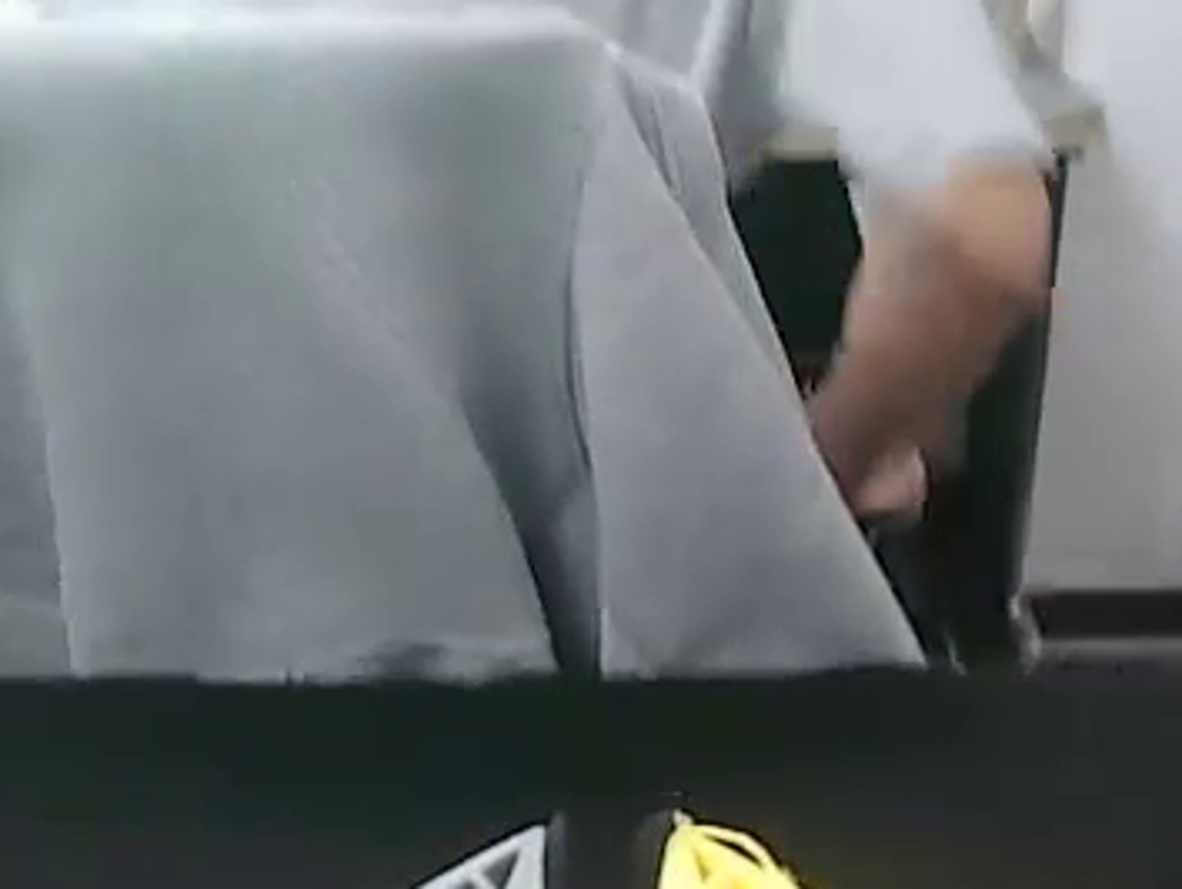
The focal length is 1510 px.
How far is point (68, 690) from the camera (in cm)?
57.9
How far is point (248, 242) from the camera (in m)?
0.486
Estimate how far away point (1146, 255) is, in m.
2.154
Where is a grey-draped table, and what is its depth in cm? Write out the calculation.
Pixel: (115, 345)
Edge pixels: (263, 18), (263, 680)
Size in the image = 680 - 18 = 662 px
Real size ≈ 23.1 cm
Distance = focal length × real size / size in the image = 1510 × 23.1 / 662 = 52.7 cm
